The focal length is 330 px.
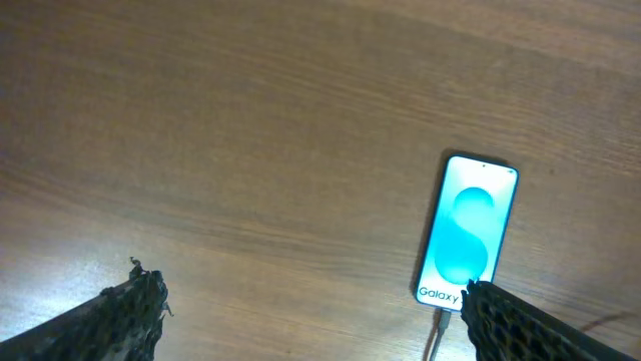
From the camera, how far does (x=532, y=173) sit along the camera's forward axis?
1.126 feet

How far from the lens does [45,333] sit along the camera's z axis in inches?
2.42

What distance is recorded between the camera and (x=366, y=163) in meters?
0.339

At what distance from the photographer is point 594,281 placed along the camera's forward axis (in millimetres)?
349

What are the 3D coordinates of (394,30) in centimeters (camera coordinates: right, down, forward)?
(7.5, -15.5, 33.5)

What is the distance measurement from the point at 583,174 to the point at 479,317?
350 mm

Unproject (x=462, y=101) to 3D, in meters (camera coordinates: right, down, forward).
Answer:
(0.147, -0.083, 0.339)

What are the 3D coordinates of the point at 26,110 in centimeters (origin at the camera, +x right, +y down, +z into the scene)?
(-30.2, -7.2, 33.0)

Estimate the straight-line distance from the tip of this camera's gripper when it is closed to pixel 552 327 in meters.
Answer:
0.057

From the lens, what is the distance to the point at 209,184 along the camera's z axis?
0.337m

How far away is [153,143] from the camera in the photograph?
1.097ft

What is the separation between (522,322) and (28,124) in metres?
0.441

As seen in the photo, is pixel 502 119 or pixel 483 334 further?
pixel 502 119

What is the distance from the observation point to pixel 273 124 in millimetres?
336

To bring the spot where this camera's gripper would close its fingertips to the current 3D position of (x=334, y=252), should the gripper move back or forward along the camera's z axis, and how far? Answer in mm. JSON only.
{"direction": "forward", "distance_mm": 247}

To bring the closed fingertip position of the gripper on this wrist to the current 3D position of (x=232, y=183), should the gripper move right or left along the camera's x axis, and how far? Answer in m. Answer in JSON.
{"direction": "left", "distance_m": 0.091}

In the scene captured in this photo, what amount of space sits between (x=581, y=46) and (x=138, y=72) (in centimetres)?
46.3

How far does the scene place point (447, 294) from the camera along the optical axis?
1.109 feet

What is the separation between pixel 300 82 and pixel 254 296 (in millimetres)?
228

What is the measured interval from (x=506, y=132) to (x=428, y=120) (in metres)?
0.085

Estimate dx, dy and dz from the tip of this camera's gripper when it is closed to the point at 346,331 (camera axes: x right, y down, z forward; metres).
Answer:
(0.027, 0.126, 0.251)

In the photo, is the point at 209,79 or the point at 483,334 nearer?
the point at 483,334

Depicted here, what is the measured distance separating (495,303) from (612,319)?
0.400 metres

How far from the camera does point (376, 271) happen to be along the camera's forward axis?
0.344 metres
